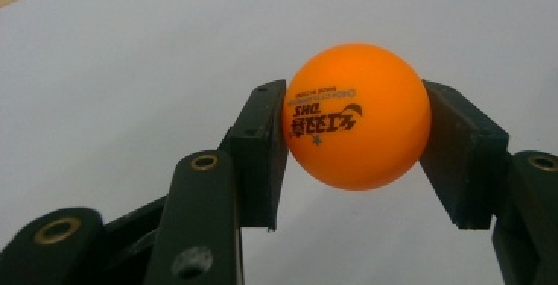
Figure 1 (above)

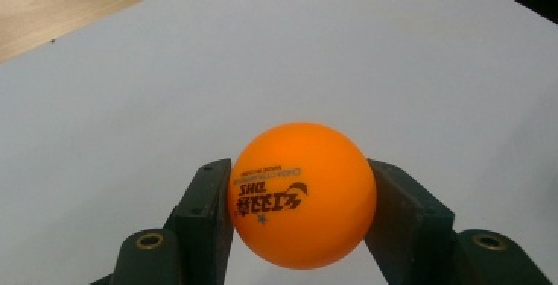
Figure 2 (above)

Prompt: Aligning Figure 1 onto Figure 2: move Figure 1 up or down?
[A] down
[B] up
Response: A

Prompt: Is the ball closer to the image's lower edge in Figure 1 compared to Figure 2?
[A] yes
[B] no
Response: B

